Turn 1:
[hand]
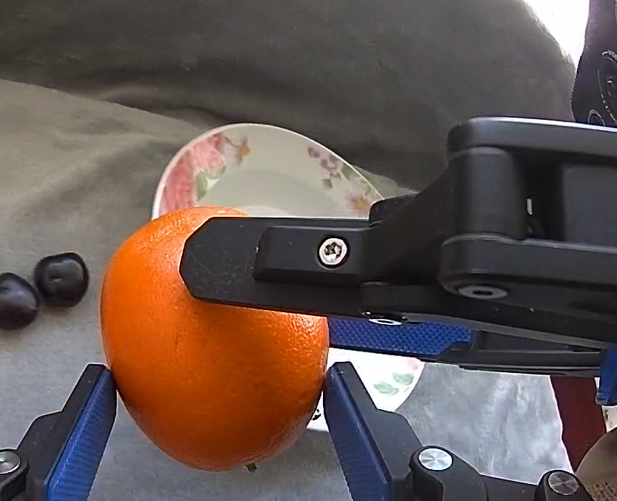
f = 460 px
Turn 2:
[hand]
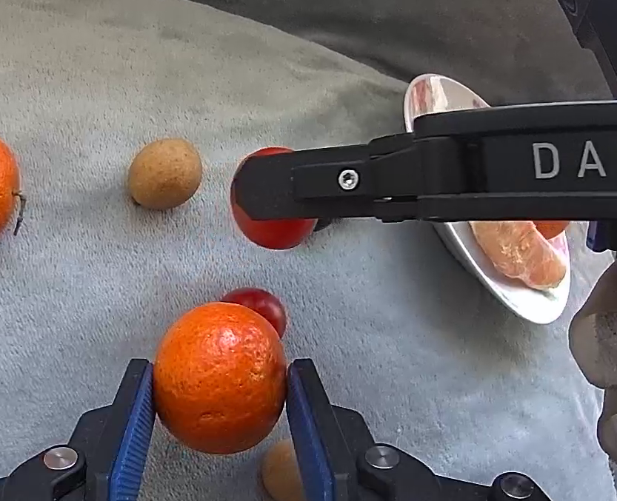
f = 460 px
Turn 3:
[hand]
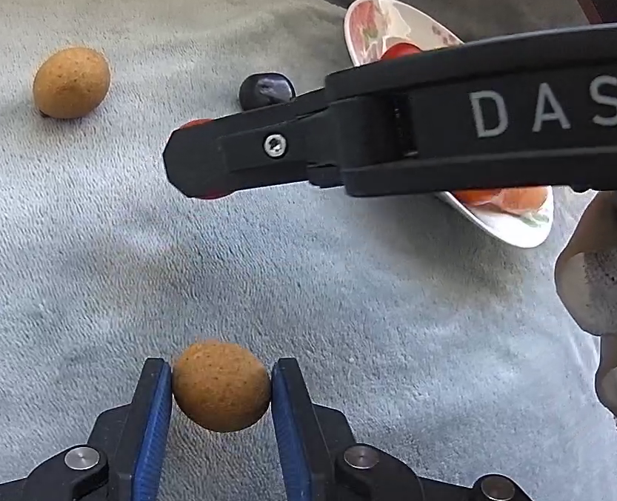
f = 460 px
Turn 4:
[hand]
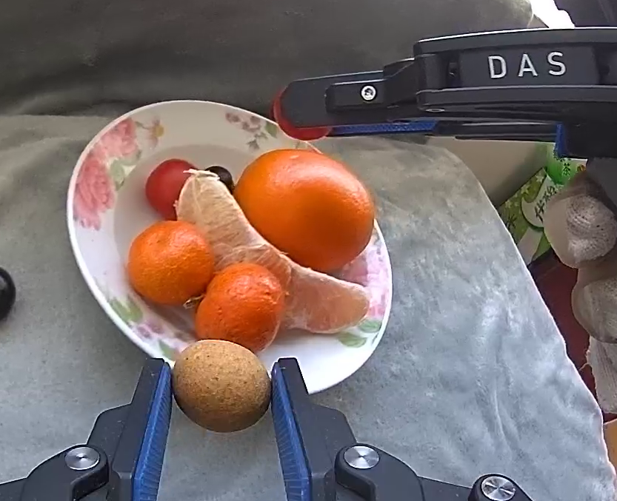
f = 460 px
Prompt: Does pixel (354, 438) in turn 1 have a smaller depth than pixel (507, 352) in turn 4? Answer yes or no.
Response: Yes

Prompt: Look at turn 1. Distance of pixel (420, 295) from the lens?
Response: 7.3cm

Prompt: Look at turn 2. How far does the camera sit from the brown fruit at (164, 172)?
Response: 15.4cm

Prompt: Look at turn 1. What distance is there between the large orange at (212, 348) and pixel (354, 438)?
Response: 3.7cm

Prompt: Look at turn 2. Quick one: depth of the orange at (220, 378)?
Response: 9.9cm

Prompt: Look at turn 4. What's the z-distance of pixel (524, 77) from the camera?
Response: 9.8cm

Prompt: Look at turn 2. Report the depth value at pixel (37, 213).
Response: 14.2cm

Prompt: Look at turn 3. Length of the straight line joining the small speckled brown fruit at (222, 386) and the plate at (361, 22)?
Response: 21.8cm

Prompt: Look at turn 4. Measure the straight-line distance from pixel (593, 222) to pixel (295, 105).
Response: 11.4cm

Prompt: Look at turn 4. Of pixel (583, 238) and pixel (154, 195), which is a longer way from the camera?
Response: Pixel (154, 195)

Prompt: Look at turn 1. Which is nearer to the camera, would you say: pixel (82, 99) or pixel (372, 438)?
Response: Pixel (372, 438)

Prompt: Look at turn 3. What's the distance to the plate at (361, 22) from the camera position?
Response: 24.0cm

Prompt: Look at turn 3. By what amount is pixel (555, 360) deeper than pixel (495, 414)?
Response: 5.3cm

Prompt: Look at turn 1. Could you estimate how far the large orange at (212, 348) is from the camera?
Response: 9.7cm

